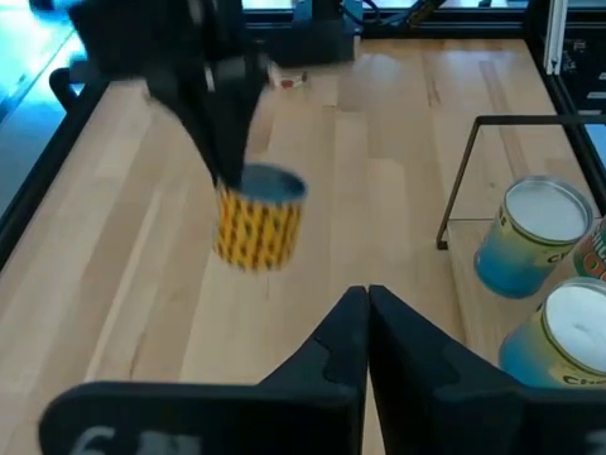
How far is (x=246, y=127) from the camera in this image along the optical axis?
0.925 feet

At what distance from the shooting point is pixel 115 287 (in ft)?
1.540

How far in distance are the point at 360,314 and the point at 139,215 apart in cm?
49.7

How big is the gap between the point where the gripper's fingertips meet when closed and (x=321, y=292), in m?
0.342

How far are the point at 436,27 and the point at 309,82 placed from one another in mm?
262

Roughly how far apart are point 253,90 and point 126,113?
0.470 m

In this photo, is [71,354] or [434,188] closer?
[71,354]

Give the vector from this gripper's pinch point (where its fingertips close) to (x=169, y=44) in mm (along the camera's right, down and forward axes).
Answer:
(-82, -111, 99)

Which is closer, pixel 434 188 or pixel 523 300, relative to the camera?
pixel 523 300

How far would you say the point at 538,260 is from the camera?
32.3cm

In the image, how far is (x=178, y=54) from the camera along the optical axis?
0.721 ft

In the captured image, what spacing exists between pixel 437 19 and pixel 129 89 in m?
0.553

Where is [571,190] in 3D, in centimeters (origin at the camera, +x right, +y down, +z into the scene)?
(22.4, -3.1, 32.8)

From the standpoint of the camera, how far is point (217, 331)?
42.9 centimetres

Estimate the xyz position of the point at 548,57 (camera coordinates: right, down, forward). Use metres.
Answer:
(0.403, -0.279, 0.645)

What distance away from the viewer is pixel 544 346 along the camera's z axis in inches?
10.65

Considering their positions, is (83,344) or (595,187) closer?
(83,344)

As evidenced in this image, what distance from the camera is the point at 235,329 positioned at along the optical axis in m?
0.429

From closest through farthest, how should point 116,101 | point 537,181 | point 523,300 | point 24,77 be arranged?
point 537,181 → point 523,300 → point 116,101 → point 24,77

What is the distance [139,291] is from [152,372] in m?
0.097

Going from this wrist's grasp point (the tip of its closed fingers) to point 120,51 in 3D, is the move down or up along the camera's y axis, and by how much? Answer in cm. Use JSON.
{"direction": "up", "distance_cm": 10.9}

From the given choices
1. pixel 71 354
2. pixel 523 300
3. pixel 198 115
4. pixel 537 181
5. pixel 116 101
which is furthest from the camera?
pixel 116 101

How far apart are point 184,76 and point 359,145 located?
1.186ft

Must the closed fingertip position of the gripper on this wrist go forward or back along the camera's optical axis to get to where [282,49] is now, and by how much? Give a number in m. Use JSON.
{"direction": "forward", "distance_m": 0.119}

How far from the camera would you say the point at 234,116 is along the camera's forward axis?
27.0 centimetres

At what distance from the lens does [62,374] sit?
1.362ft

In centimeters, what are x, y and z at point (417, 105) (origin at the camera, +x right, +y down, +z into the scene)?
(17.6, -18.7, 62.1)
